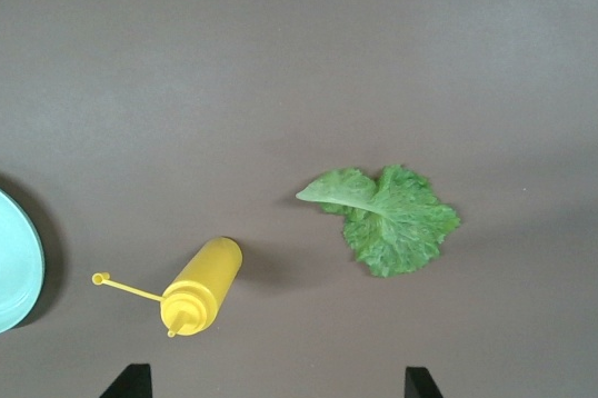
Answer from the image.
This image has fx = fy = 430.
<question>Which way, left or right in the camera's view, would the yellow bottle at pixel (190, 301) move if kicked on the side turned away from the leaf at pixel (398, 224)?
(A) left (B) right</question>
<answer>B</answer>
<question>If rows were numbered upward starting from the bottom edge, which of the leaf at pixel (398, 224) or the yellow bottle at pixel (190, 301) would be in a higher-numbered row?
(A) the leaf (B) the yellow bottle</question>
<answer>A</answer>
<question>Once the picture is given a quarter turn to the left, is the leaf at pixel (398, 224) positioned lower or higher than the yellow bottle at pixel (190, 301)?
(A) higher (B) lower</question>
<answer>A</answer>
